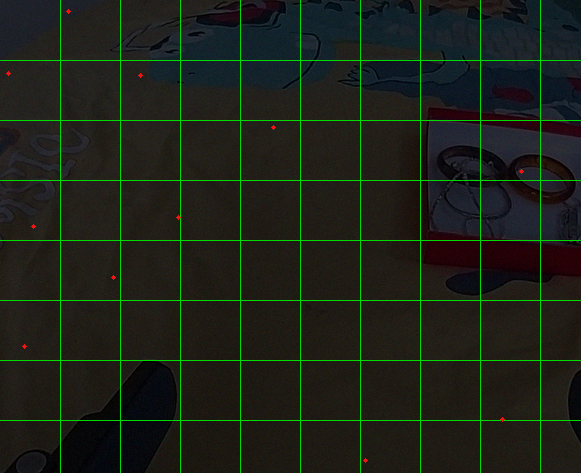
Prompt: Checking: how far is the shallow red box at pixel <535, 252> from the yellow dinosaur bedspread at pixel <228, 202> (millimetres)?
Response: 291 mm

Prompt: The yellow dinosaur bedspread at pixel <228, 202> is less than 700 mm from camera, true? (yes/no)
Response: yes

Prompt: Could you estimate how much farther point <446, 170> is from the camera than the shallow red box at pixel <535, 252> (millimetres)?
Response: 108 mm

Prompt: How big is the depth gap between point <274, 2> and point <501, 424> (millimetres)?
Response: 669 mm

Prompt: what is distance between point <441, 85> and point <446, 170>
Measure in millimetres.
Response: 220 mm

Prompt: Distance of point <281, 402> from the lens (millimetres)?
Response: 293 mm

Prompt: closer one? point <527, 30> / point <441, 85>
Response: point <441, 85>

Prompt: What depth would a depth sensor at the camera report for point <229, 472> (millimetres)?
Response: 259 mm

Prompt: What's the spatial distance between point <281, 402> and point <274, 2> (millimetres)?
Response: 885 mm

